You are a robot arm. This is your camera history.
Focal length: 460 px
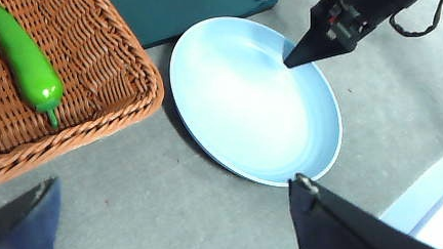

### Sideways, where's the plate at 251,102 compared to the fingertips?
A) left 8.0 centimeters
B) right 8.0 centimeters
B

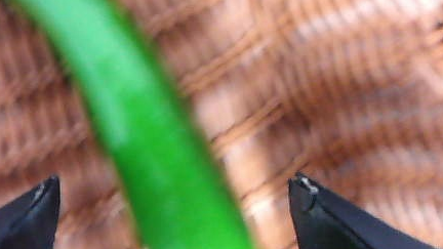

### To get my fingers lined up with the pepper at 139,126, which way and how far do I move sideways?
left 1.0 centimeters

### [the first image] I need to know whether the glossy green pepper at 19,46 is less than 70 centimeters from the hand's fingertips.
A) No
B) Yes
B

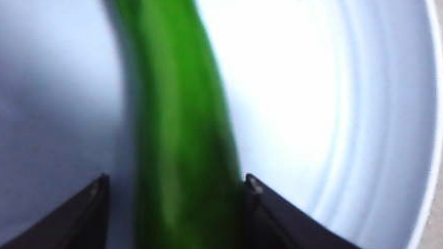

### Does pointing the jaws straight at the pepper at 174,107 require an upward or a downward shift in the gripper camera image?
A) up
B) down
A

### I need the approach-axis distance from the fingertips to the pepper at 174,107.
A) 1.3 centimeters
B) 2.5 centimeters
A

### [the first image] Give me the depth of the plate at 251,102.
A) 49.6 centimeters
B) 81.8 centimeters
A

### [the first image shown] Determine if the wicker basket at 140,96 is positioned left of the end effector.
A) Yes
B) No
A

